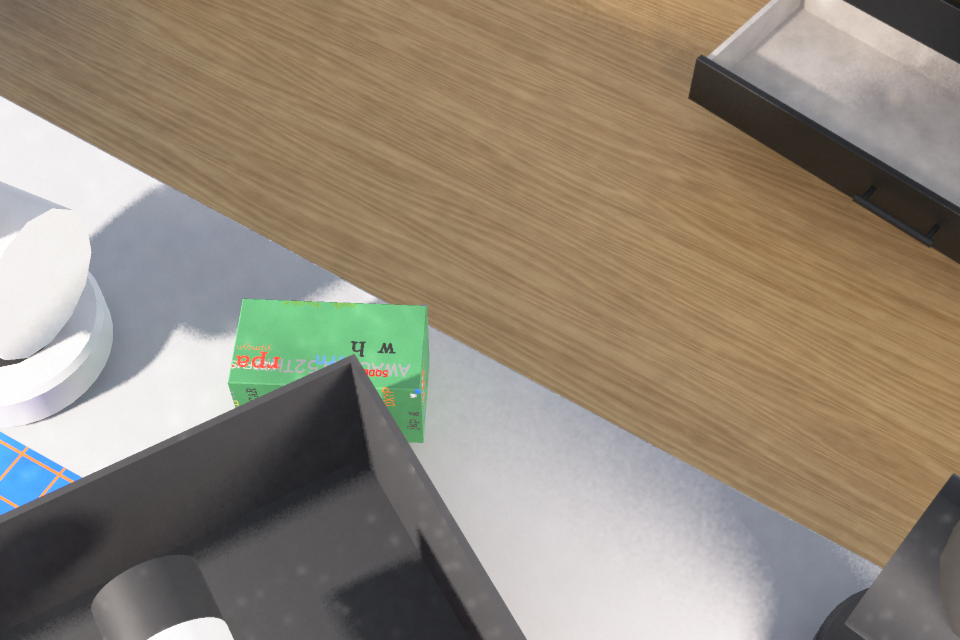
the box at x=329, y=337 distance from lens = 0.803 m
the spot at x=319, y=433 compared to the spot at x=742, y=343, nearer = the spot at x=319, y=433
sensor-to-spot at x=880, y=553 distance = 1.506 m
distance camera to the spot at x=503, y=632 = 0.661 m
